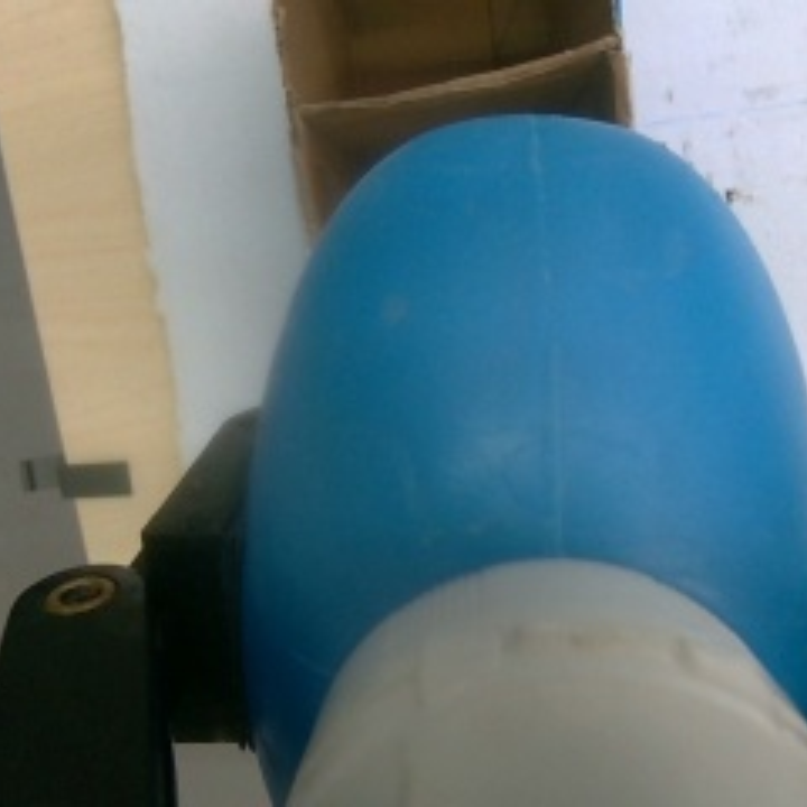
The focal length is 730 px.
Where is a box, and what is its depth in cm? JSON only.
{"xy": [401, 65], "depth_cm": 36.2}
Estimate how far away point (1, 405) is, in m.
1.11
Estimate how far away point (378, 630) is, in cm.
6.5
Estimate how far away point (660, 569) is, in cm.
6.7
